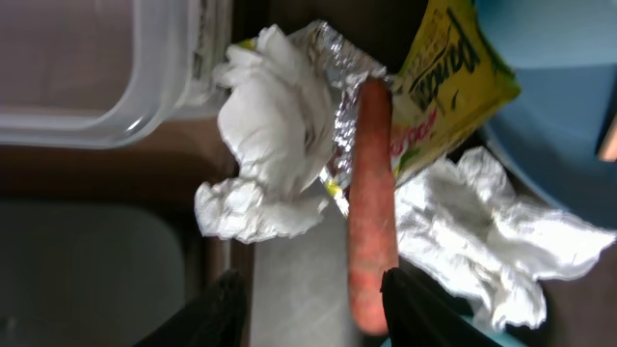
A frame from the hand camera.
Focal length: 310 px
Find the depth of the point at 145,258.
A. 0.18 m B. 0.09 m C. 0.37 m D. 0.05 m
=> A.
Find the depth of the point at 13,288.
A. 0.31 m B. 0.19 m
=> B.
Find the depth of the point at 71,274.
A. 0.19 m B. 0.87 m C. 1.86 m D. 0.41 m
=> A.
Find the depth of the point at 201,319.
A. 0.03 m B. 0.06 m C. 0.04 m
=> B.
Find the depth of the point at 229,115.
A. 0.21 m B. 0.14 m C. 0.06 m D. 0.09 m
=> B.
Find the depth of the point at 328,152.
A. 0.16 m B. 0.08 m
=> A.
